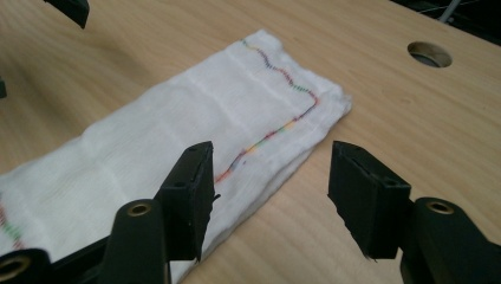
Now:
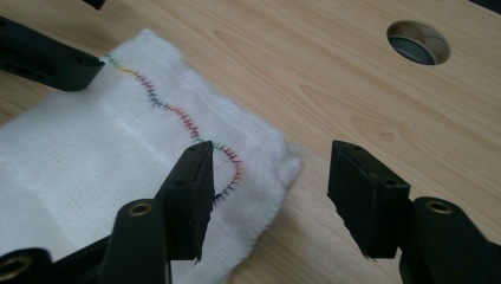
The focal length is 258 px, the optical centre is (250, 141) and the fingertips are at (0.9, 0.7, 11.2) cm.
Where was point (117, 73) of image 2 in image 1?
[247, 49]
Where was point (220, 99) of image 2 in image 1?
[303, 70]
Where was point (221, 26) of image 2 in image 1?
[298, 36]
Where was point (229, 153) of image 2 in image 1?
[311, 93]
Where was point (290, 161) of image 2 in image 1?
[345, 102]
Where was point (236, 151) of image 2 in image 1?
[314, 93]
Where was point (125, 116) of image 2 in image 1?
[251, 70]
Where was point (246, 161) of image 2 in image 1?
[321, 97]
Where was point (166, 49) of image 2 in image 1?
[273, 40]
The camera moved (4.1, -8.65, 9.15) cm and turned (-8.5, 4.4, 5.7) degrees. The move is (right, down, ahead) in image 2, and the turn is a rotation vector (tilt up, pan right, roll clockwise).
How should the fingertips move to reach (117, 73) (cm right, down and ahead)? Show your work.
Same point in image 1: (247, 49)
Lens distortion: small
Corrected for the turn = (247, 49) rotated by (8.5, -4.4, -5.7) degrees = (214, 4)
Shift in x = 214 - 117 = 97 px
Pixels from centre = 214 - 250 = -36 px
Depth = (focal length × move right - pixels from centre × move ahead) / shift = (258 × 4.1 - (-36) × 9.15) / 97 = (1057.8 - (-329.4)) / 97 = 1387.2 / 97 = 14.3 cm
Right of the camera = (x - centre x) × depth / focal length = (117 - 250) × 14.3 / 258 = -7.4 cm
Down from the camera = (y - centre y) × depth / focal length = (73 - 141) × 14.3 / 258 = -3.8 cm
From the fingertips = (right, down, depth) - fingertips = (-7.4, -3.8, 14.3) - (0.9, 0.7, 11.2) = (-8.3, -4.5, 3.1) cm
Between the fingers? no
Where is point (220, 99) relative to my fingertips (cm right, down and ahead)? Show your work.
Same point in image 1: (303, 70)
Lens distortion: small
Corrected for the turn = (303, 70) rotated by (8.5, -4.4, -5.7) degrees = (275, 24)
Shift in y = 24 - 99 = -75 px
Pixels from centre = 24 - 141 = -117 px
Depth = (focal length × move down - pixels from centre × move ahead) / shift = (258 × (-8.65) - (-117) × 9.15) / (-75) = (-2231.7 - (-1070.55)) / (-75) = -1161.15 / (-75) = 15.5 cm
Right of the camera = (x - centre x) × depth / focal length = (220 - 250) × 15.5 / 258 = -1.8 cm
Down from the camera = (y - centre y) × depth / focal length = (99 - 141) × 15.5 / 258 = -2.5 cm
From the fingertips = (right, down, depth) - fingertips = (-1.8, -2.5, 15.5) - (0.9, 0.7, 11.2) = (-2.7, -3.2, 4.3) cm
Between the fingers? no
